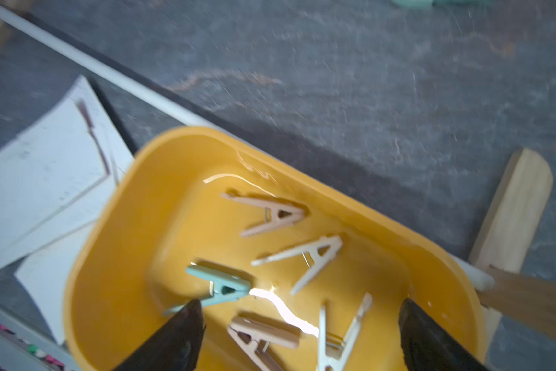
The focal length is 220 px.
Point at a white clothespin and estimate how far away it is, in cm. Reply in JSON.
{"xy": [332, 242], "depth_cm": 18.5}
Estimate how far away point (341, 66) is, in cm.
22.3
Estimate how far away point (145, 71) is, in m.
0.245
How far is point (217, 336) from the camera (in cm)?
18.9
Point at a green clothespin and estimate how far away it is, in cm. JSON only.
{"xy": [231, 288], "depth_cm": 19.1}
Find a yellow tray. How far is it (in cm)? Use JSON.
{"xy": [168, 222], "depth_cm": 20.0}
